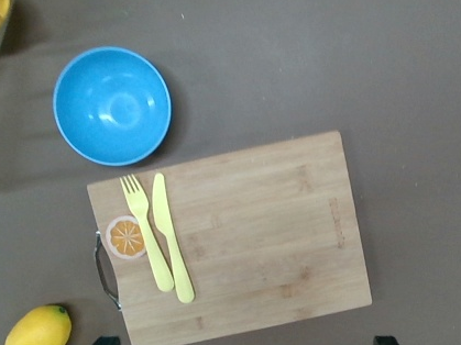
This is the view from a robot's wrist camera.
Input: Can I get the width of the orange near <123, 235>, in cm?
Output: About 4.6 centimetres
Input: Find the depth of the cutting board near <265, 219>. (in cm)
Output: About 55.1 centimetres
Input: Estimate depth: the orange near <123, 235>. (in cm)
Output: About 54.5 centimetres
